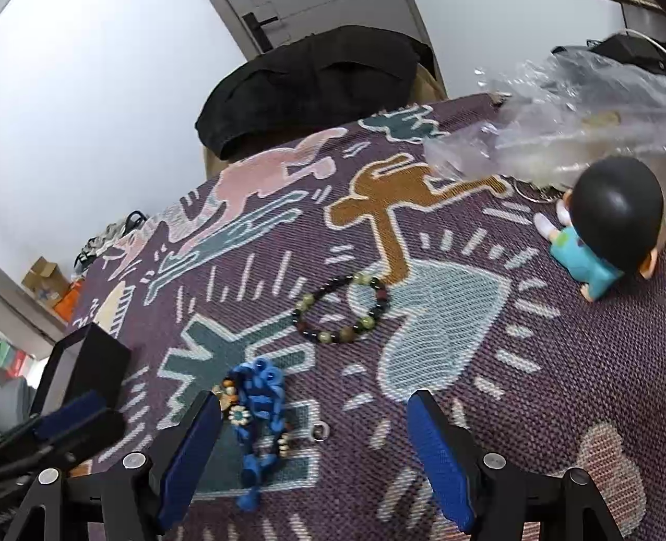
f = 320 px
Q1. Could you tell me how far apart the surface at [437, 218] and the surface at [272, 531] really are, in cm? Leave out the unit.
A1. 25.4

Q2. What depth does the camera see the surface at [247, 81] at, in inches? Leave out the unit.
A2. 22.3

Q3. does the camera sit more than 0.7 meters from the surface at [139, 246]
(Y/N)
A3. N

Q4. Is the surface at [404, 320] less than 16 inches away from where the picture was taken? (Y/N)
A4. Y

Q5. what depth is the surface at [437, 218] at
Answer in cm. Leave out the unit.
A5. 25.7

